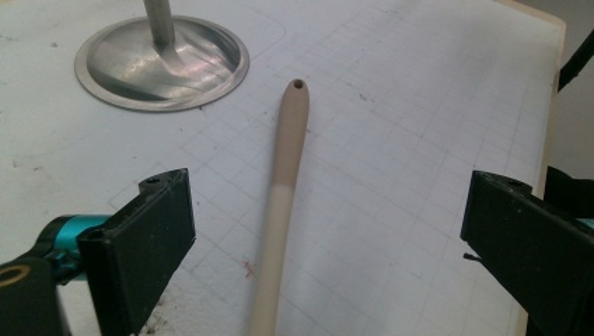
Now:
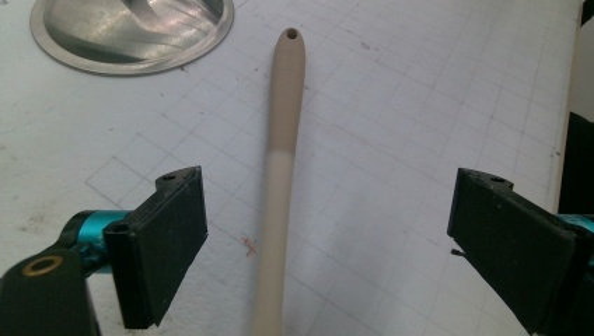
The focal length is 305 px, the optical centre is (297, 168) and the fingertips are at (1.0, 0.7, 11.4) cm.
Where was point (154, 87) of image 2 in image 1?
[175, 123]
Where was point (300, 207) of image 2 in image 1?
[297, 236]
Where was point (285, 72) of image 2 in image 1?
[290, 116]
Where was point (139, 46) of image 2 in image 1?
[165, 88]
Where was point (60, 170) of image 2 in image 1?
[87, 190]
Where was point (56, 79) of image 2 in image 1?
[92, 111]
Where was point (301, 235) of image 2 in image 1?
[296, 262]
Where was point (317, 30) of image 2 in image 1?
[321, 81]
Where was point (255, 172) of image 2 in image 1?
[259, 203]
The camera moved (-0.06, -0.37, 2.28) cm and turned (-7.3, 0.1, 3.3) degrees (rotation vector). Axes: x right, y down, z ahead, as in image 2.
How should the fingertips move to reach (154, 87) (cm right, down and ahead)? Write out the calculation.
Same point in image 1: (175, 123)
Lens distortion: small
Without the rotation = (175, 123) rotated by (7.3, -0.1, -3.3) degrees = (168, 90)
Parallax in x = 168 - 154 = 14 px
Pixels from centre = 168 - 297 = -129 px
Depth = (focal length · move right - pixels from centre · move ahead) / parallax = (305 · (-0.06) - (-129) · 2.28) / 14 = (-18.3 - (-294.12)) / 14 = 275.82 / 14 = 19.7 cm
Right of the camera = (x - centre x) · depth / focal length = (154 - 297) · 19.7 / 305 = -9.2 cm
Down from the camera = (y - centre y) · depth / focal length = (87 - 168) · 19.7 / 305 = -5.2 cm
Offset = (right, down, depth) - fingertips = (-9.2, -5.2, 19.7) - (1.0, 0.7, 11.4) = (-10.2, -5.9, 8.3) cm
Is that point where the fingertips would close? no
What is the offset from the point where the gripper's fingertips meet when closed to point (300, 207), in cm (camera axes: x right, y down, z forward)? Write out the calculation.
Same point in image 1: (297, 236)
Lens distortion: small
Without the rotation = (297, 236) rotated by (7.3, -0.1, -3.3) degrees = (299, 196)
Parallax in y = 196 - 207 = -11 px
Pixels from centre = 196 - 168 = 28 px
Depth = (focal length · move down - pixels from centre · move ahead) / parallax = (305 · (-0.37) - 28 · 2.28) / (-11) = (-112.85 - 63.84) / (-11) = -176.69 / (-11) = 16.1 cm
Right of the camera = (x - centre x) · depth / focal length = (300 - 297) · 16.1 / 305 = 0.2 cm
Down from the camera = (y - centre y) · depth / focal length = (207 - 168) · 16.1 / 305 = 2.1 cm
Offset = (right, down, depth) - fingertips = (0.2, 2.1, 16.1) - (1.0, 0.7, 11.4) = (-0.8, 1.4, 4.7) cm
Is that point where the fingertips would close? no
